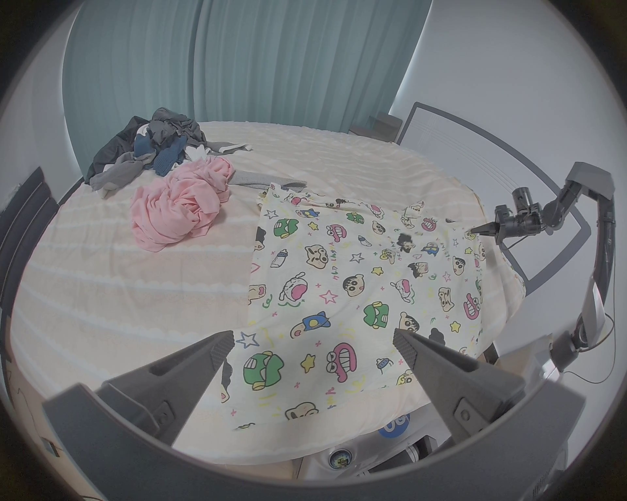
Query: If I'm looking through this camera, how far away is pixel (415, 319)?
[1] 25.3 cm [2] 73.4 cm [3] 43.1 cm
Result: [1]
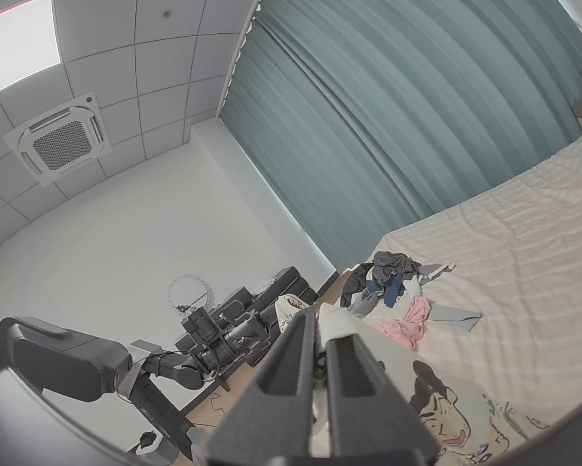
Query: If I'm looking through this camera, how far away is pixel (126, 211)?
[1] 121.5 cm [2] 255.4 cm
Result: [2]
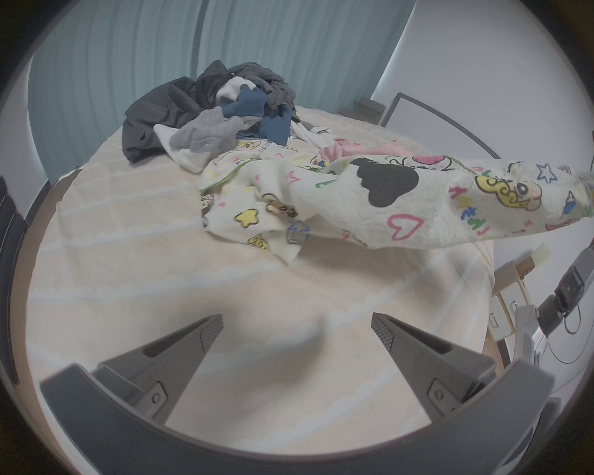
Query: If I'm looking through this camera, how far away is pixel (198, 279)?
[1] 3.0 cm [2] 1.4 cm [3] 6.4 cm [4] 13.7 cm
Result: [4]
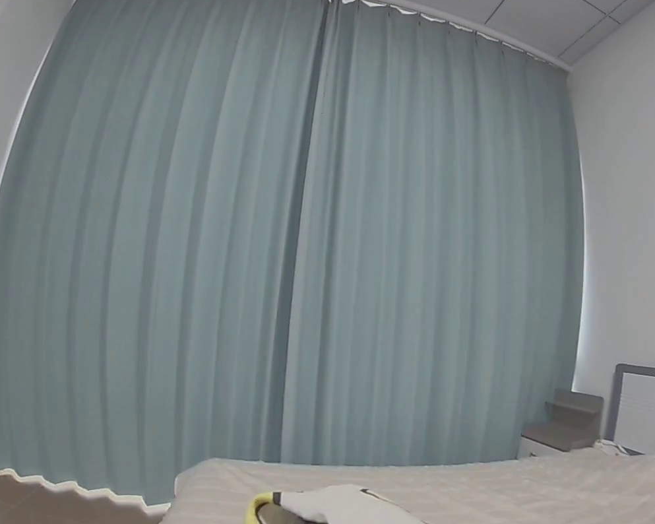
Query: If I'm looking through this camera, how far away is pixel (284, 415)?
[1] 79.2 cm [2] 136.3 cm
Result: [2]
